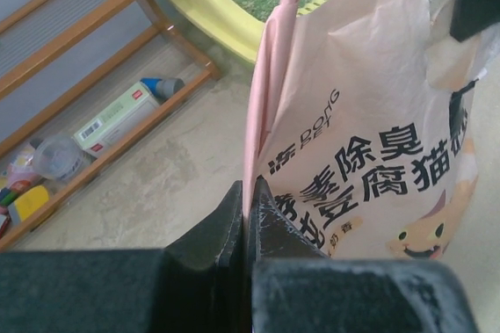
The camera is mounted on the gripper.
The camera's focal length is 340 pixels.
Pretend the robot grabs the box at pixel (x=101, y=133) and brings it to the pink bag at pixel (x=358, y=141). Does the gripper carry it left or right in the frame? Right.
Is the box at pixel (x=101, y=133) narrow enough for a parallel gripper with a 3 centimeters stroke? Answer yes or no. No.
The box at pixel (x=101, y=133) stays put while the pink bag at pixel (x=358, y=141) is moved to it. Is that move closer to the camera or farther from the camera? Farther.
